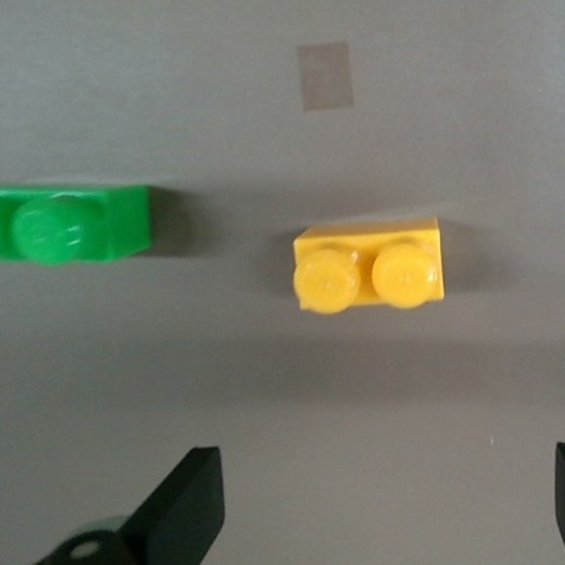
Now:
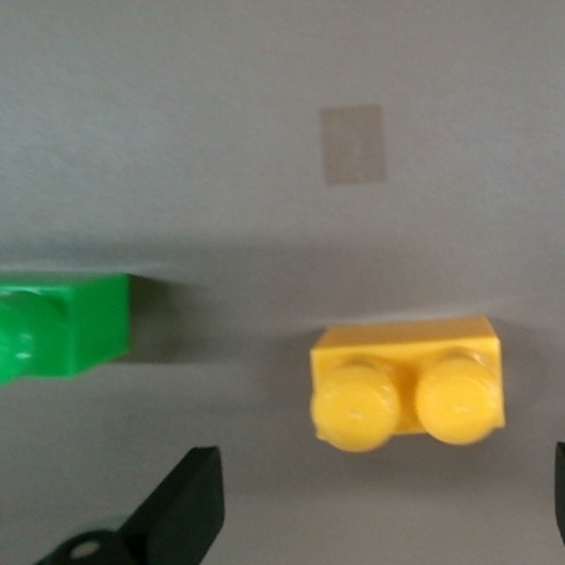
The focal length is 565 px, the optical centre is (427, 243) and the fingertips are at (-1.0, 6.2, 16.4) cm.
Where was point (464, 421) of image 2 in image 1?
[407, 289]
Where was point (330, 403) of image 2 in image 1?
[307, 276]
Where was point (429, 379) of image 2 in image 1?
[382, 259]
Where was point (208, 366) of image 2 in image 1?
[215, 257]
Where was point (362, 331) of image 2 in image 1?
[335, 229]
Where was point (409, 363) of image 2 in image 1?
[368, 248]
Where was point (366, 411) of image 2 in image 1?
[334, 282]
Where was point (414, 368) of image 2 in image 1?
[372, 252]
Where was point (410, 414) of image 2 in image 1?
[369, 287]
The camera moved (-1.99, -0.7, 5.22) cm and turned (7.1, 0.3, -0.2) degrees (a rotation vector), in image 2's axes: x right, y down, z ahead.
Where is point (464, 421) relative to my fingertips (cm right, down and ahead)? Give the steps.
Same point in image 1: (407, 289)
Lens distortion: small
Corrected for the turn = (407, 289) rotated by (-7.1, -0.3, 0.2) degrees = (403, 361)
Disparity in x = 403 − 464 = -61 px
Pixels from centre = 403 − 427 = -24 px
Depth = (focal length × move right − pixels from centre × move ahead) / disparity = (565 × (-1.99) − (-24) × 5.22) / (-61) = (-1124.35 − (-125.28)) / (-61) = -999.07 / (-61) = 16.4 cm
Right of the camera = (x − centre x) × depth / focal length = (464 − 427) × 16.4 / 565 = 1.1 cm
Down from the camera = (y − centre y) × depth / focal length = (421 − 243) × 16.4 / 565 = 5.2 cm
Offset = (right, down, depth) − fingertips = (1.1, 5.2, 16.4) − (-1.0, 6.2, 16.4) = (2.1, -1.0, 0.0) cm
Between the fingers? maybe
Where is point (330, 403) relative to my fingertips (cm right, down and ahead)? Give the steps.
Same point in image 1: (307, 276)
Lens distortion: small
Corrected for the turn = (307, 276) rotated by (-7.1, -0.3, 0.2) degrees = (302, 347)
Disparity in y = 347 − 403 = -56 px
Pixels from centre = 347 − 243 = 104 px
Depth = (focal length × move down − pixels from centre × move ahead) / disparity = (565 × (-0.7) − 104 × 5.22) / (-56) = (-395.5 − 542.88) / (-56) = -938.38 / (-56) = 16.8 cm
Right of the camera = (x − centre x) × depth / focal length = (330 − 427) × 16.8 / 565 = -2.9 cm
Down from the camera = (y − centre y) × depth / focal length = (403 − 243) × 16.8 / 565 = 4.8 cm
Offset = (right, down, depth) − fingertips = (-2.9, 4.8, 16.8) − (-1.0, 6.2, 16.4) = (-1.9, -1.4, 0.4) cm
Between the fingers? maybe
